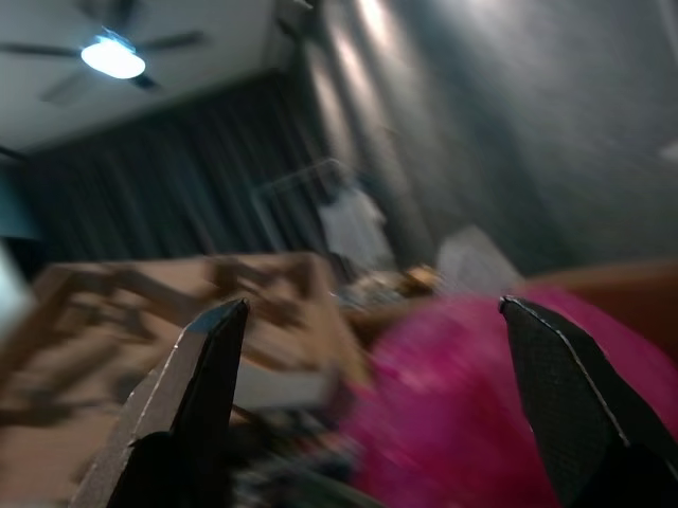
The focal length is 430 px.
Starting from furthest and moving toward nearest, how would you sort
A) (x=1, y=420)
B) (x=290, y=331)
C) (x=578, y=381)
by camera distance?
(x=290, y=331), (x=1, y=420), (x=578, y=381)

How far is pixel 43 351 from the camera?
0.374 m

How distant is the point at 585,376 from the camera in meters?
0.074

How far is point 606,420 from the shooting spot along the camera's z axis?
0.221ft

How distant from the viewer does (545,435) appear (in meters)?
0.088

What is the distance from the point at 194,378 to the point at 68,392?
34.1 cm

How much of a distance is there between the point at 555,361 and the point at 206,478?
70 millimetres

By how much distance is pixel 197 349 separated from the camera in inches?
3.22

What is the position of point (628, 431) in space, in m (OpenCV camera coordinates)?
(0.044, 0.028, 0.064)

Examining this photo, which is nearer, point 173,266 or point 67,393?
point 67,393

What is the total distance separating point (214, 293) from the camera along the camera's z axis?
1.514 feet

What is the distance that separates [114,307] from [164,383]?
42.7cm

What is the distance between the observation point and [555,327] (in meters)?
0.086

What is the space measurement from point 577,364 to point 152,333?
0.422 metres

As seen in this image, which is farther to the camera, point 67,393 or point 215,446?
point 67,393

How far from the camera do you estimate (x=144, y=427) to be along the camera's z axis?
66 millimetres

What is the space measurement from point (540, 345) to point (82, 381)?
373 millimetres

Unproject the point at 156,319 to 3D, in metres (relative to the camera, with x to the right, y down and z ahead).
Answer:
(-0.188, 0.072, 0.440)

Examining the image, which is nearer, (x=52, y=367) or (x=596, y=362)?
(x=596, y=362)

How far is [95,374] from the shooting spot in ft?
1.169

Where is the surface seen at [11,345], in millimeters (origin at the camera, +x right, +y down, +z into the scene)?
(-281, 83, 365)

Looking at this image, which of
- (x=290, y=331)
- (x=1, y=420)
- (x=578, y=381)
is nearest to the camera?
(x=578, y=381)

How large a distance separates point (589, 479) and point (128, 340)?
1.365 ft
